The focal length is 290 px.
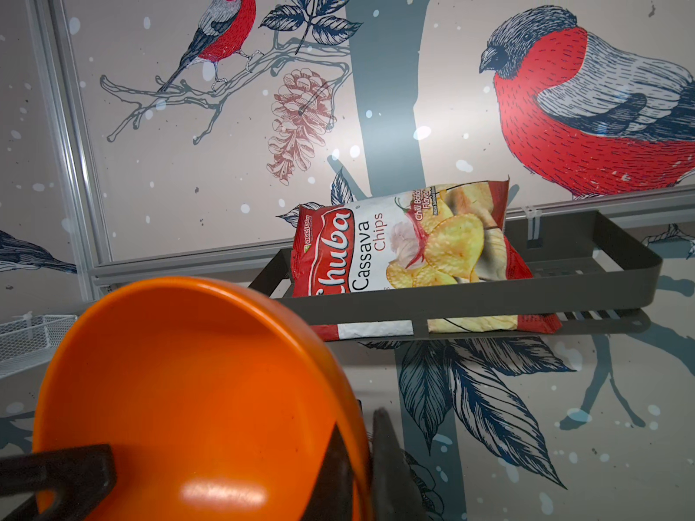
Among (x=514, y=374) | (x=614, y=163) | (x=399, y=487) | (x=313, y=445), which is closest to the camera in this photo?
(x=399, y=487)

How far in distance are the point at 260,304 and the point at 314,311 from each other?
9.34 inches

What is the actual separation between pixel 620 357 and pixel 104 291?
2.799 ft

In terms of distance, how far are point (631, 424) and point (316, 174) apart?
0.560m

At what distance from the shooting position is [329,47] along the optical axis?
0.449 metres

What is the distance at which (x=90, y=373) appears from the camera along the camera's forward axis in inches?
4.14

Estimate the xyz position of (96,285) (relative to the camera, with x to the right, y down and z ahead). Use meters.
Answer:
(-0.469, 0.044, 0.578)

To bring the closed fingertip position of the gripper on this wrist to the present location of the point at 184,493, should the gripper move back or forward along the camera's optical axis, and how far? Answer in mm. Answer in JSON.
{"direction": "forward", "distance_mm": 24}

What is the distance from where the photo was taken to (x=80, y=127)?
22.38 inches

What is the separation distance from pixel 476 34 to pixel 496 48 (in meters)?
0.033

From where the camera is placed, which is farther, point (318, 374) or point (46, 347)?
point (46, 347)

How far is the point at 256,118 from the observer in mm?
495

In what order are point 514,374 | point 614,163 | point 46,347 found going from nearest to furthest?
point 614,163 < point 514,374 < point 46,347

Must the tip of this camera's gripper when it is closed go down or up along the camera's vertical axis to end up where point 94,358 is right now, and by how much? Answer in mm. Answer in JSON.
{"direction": "up", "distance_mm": 18}

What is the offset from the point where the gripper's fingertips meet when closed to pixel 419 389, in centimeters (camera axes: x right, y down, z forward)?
(11.3, 14.3, 36.9)

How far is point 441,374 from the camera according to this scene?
1.481ft

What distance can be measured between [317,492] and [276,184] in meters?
0.477

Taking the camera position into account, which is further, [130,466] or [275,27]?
[275,27]

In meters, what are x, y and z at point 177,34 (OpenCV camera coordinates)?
(-0.291, -0.365, 0.515)

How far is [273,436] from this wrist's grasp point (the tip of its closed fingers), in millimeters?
45

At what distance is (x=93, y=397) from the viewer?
10.8 cm

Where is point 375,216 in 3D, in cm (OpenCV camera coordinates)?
(3.4, -4.8, 34.3)

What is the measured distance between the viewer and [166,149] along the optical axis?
54.5cm

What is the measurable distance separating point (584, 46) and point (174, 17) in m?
0.631

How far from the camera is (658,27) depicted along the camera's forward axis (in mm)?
322

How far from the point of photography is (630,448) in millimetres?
380

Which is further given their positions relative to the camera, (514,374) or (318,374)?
(514,374)
